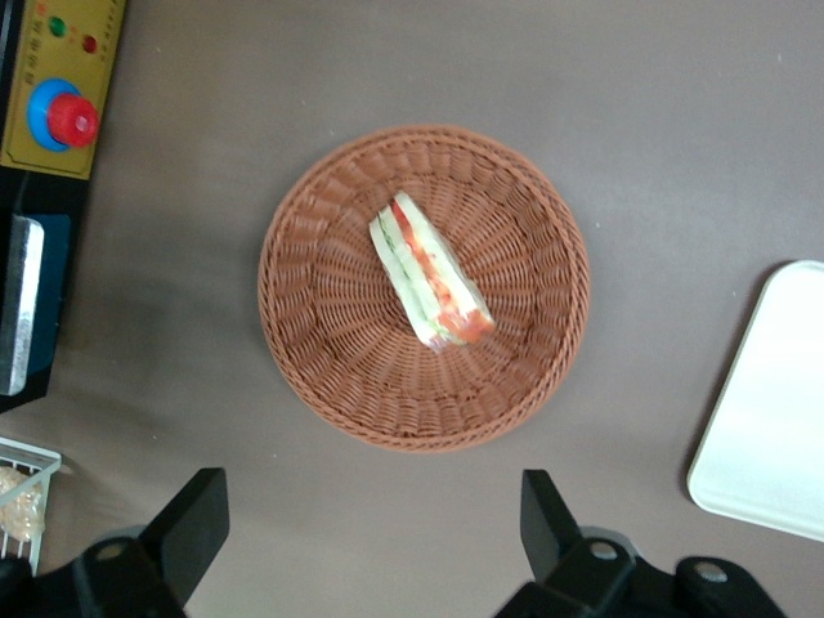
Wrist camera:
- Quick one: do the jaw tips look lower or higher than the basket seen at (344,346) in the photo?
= lower
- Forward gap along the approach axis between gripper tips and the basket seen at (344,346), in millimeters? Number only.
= 337
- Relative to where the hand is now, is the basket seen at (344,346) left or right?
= left
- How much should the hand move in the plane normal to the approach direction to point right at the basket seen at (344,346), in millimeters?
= 57 to the left, then 35 down
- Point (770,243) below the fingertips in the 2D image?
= no
